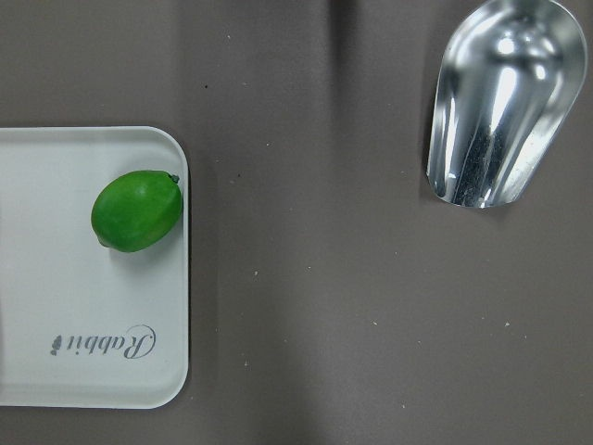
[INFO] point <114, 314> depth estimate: 35 centimeters.
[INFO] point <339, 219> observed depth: 34 centimeters.
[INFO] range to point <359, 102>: 34 centimeters.
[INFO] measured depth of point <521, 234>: 34 centimeters.
